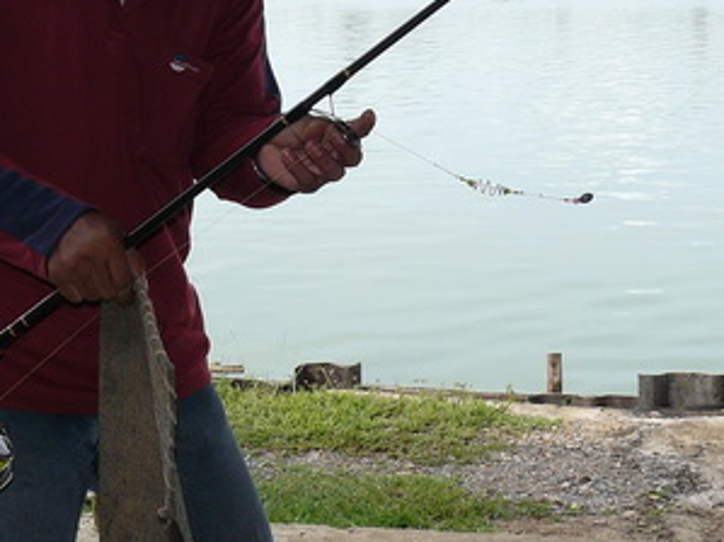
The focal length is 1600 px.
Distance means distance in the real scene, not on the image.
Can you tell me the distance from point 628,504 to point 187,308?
242cm

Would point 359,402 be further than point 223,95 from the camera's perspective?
Yes

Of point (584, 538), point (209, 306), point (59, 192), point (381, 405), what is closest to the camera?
point (59, 192)

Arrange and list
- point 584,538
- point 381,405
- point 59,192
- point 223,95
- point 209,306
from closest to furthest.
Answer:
point 59,192 < point 223,95 < point 584,538 < point 381,405 < point 209,306

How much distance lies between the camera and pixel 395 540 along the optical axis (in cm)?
374

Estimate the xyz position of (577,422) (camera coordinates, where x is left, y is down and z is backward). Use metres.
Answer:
(-0.71, 0.50, -5.38)

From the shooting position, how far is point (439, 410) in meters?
5.48

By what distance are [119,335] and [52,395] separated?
0.46 ft

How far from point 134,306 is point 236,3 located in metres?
0.49

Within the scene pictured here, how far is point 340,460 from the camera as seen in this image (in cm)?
497

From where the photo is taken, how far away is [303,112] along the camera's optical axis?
2282 mm

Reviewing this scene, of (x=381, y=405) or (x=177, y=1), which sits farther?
(x=381, y=405)

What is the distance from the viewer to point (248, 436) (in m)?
5.18

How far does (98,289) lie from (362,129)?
0.47 m

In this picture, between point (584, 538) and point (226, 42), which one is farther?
point (584, 538)

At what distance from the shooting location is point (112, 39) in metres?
2.08

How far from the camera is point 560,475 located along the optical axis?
15.5ft

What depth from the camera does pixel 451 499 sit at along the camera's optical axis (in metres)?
4.42

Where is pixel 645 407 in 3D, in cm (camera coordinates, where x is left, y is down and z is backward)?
(-99, 48, -571)

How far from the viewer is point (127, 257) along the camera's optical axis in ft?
6.54

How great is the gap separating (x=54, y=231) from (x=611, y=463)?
3.17 meters

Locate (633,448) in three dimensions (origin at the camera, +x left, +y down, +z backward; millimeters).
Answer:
(-830, 545, -4995)

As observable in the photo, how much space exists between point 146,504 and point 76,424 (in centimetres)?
17
